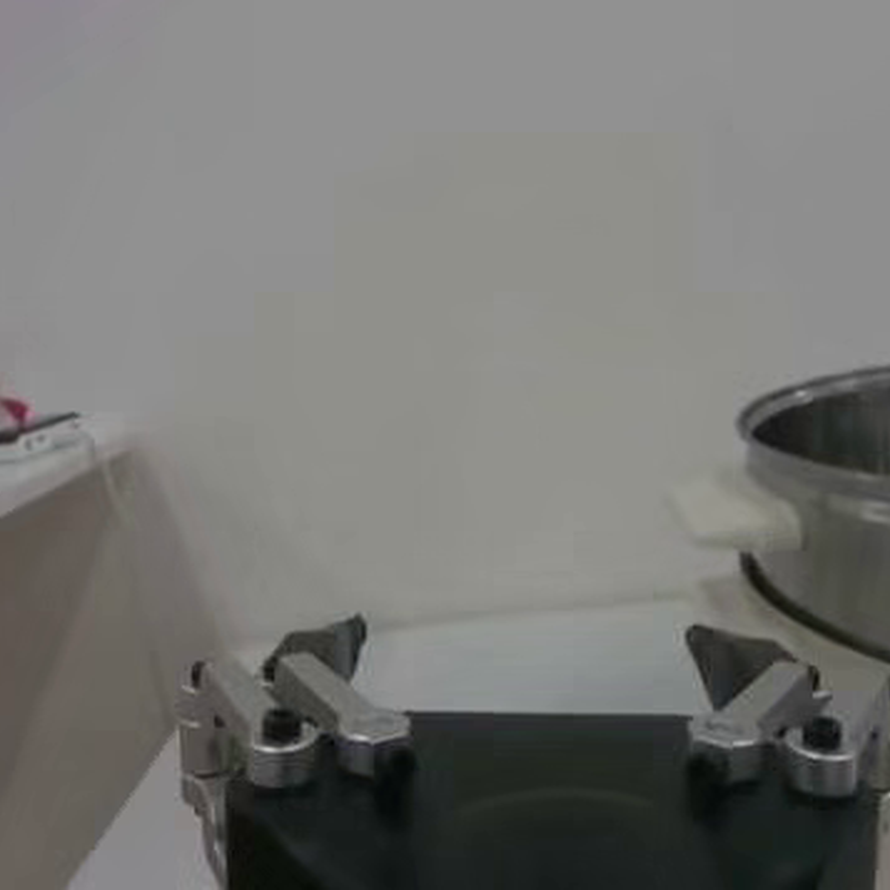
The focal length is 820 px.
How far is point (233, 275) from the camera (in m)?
0.691
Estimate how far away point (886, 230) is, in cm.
64.5
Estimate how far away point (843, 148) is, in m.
0.633
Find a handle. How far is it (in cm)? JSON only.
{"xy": [734, 514], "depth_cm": 36.3}
